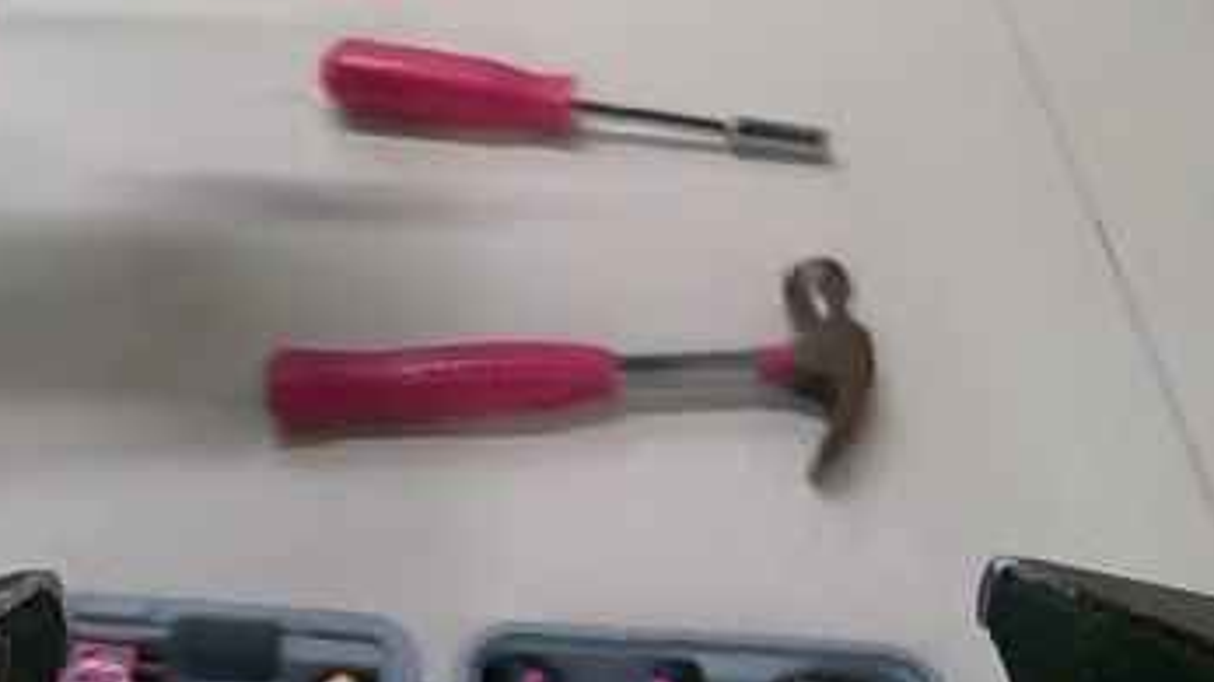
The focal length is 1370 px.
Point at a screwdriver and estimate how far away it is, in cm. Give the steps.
Position in the image: (383, 82)
Endpoints: (324, 74), (827, 141)
Apparent span = sqrt((827 - 324)^2 + (141 - 74)^2) = 507 px
Real span ≈ 17.2 cm
Distance = focal length * real span / apparent span = 1370 * 17.2 / 507 = 46.5 cm
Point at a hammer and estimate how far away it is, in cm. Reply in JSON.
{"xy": [827, 368], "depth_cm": 39.5}
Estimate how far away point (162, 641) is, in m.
0.338
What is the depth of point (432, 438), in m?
0.394
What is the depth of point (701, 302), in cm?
42.7
